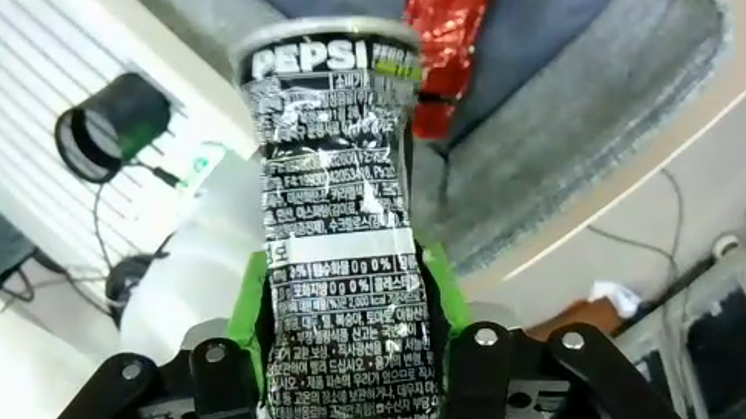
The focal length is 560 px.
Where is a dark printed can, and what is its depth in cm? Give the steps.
Pixel: (329, 83)
Opposite edges: (267, 244), (411, 236)
Size in the image = √((411 − 267)² + (244 − 236)²) = 144 px
Actual size ≈ 3.3 cm
Depth = focal length × actual size / size in the image = 560 × 3.3 / 144 = 12.8 cm
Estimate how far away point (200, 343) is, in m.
0.106
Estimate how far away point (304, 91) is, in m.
0.135
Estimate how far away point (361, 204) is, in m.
0.128
